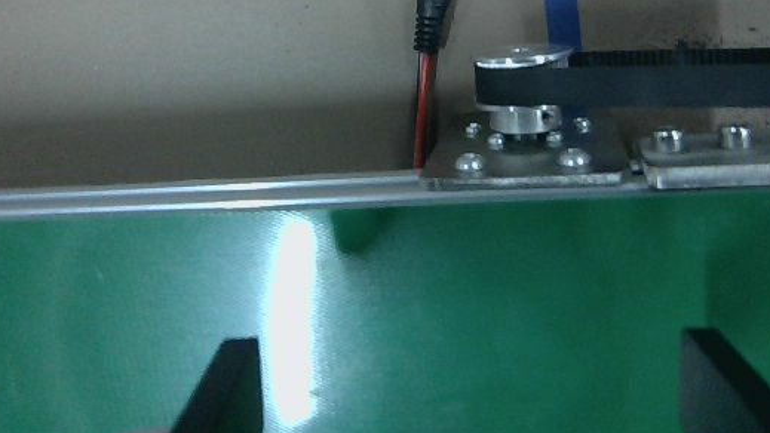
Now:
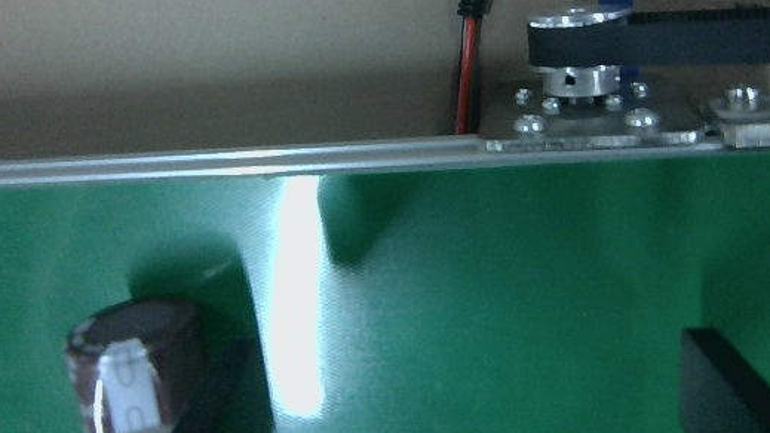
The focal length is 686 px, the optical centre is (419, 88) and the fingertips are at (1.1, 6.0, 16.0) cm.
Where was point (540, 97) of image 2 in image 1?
[487, 133]
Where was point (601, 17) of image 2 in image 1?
[542, 58]
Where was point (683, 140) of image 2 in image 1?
[609, 180]
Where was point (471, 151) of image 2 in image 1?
[414, 189]
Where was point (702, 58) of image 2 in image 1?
[638, 98]
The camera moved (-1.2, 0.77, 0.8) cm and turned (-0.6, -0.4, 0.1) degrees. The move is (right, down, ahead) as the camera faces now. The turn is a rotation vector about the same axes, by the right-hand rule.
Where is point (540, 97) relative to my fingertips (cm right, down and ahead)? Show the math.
Same point in image 1: (487, 133)
Lens distortion: small
Without the rotation = (487, 133) rotated by (0.6, 0.4, -0.1) degrees = (492, 126)
Shift in x = 492 − 540 = -48 px
Pixels from centre = 492 − 419 = 73 px
Depth = (focal length × move right − pixels from centre × move ahead) ÷ shift = (686 × (-1.2) − 73 × 0.8) ÷ (-48) = (-823.2 − 58.4) ÷ (-48) = -881.6 ÷ (-48) = 18.4 cm
Right of the camera = (x − centre x) × depth ÷ focal length = (540 − 419) × 18.4 ÷ 686 = 3.2 cm
Down from the camera = (y − centre y) × depth ÷ focal length = (97 − 88) × 18.4 ÷ 686 = 0.2 cm
Offset = (right, down, depth) − fingertips = (3.2, 0.2, 18.4) − (1.1, 6.0, 16.0) = (2.1, -5.8, 2.4) cm
Between the fingers? no
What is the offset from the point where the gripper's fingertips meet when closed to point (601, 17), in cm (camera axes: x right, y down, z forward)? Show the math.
Same point in image 1: (542, 58)
Lens distortion: small
Without the rotation = (542, 58) rotated by (0.6, 0.4, -0.1) degrees = (547, 51)
Shift in x = 547 − 601 = -54 px
Pixels from centre = 547 − 419 = 128 px
Depth = (focal length × move right − pixels from centre × move ahead) ÷ shift = (686 × (-1.2) − 128 × 0.8) ÷ (-54) = (-823.2 − 102.4) ÷ (-54) = -925.6 ÷ (-54) = 17.1 cm
Right of the camera = (x − centre x) × depth ÷ focal length = (601 − 419) × 17.1 ÷ 686 = 4.5 cm
Down from the camera = (y − centre y) × depth ÷ focal length = (17 − 88) × 17.1 ÷ 686 = -1.8 cm
Offset = (right, down, depth) − fingertips = (4.5, -1.8, 17.1) − (1.1, 6.0, 16.0) = (3.4, -7.8, 1.1) cm
Between the fingers? no
